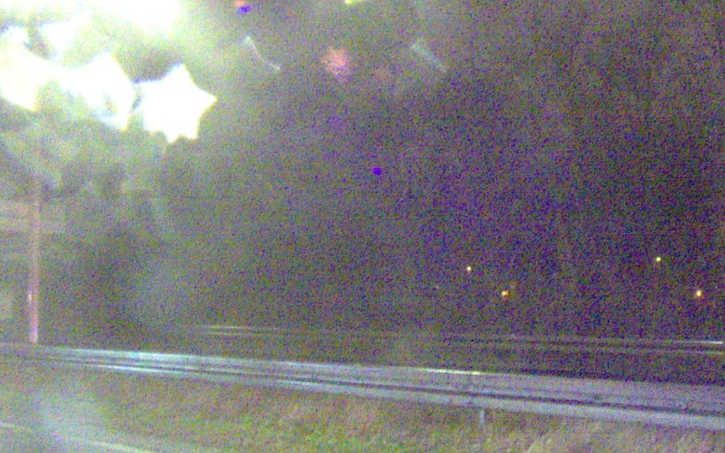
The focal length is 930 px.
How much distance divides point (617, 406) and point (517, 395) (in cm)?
96

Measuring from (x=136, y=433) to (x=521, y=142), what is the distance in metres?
16.3

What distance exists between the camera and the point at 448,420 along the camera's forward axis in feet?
28.6

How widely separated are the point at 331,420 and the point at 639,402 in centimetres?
325

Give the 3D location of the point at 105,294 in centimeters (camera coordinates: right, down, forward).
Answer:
(-1117, 292, 4237)

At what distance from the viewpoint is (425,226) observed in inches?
2835

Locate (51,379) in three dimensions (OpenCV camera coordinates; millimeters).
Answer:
(-4291, 2100, 13454)

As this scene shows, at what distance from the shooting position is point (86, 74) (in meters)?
50.9

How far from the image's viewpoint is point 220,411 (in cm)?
1004

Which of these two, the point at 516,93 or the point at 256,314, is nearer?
the point at 516,93

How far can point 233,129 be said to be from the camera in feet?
136

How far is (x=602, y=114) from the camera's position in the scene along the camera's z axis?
25057 mm

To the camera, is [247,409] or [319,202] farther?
[319,202]

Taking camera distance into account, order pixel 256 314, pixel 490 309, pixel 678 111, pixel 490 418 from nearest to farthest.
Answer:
pixel 490 418, pixel 490 309, pixel 256 314, pixel 678 111

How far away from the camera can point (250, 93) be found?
41079 mm

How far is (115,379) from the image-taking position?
1322 cm

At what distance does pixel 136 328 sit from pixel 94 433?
2851 cm

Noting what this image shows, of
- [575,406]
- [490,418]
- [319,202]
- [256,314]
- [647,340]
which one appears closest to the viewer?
[575,406]

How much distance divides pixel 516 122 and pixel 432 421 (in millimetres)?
16995

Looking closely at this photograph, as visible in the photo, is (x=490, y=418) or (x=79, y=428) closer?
(x=490, y=418)

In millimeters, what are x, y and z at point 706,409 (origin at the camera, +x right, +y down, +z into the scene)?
(2356, 1214, 6116)

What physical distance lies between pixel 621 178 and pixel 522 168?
10.5 ft

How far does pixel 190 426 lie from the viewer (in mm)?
9876
